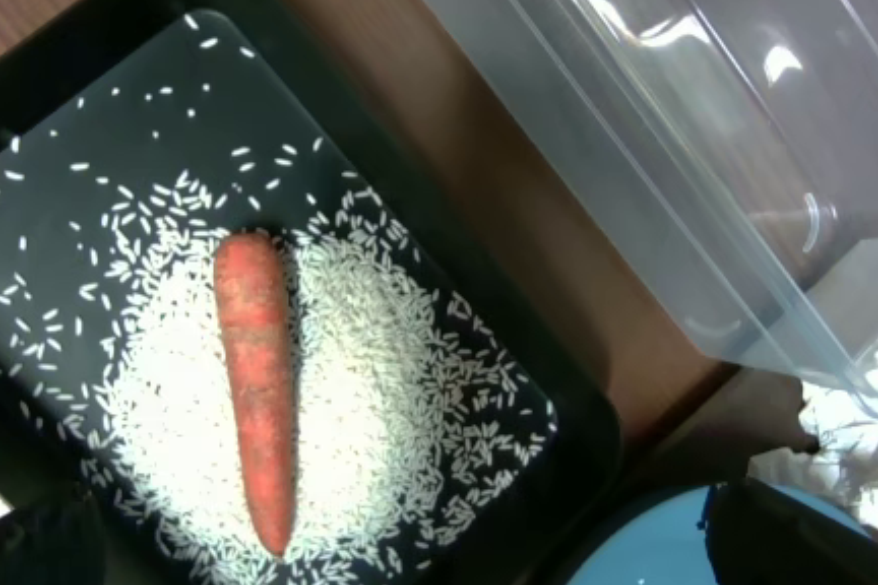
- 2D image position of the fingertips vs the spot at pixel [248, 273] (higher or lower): Lower.
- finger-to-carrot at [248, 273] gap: 172 millimeters.
